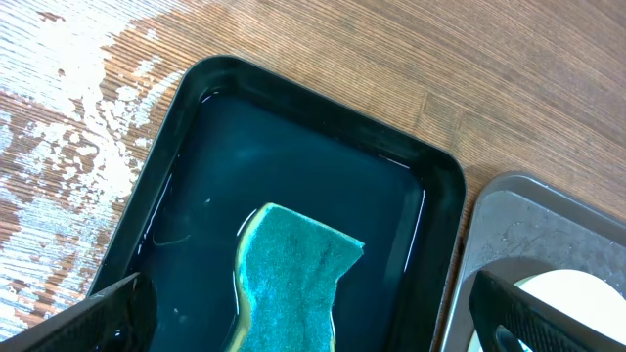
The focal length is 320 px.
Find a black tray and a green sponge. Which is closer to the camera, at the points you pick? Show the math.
Black tray: pixel (259, 143), depth ≈ 21.3 cm
Green sponge: pixel (296, 254), depth ≈ 18.3 cm
Depths: 18.3 < 21.3
Answer: green sponge
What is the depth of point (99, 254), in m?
0.184
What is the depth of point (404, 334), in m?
0.210
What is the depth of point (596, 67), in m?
0.325
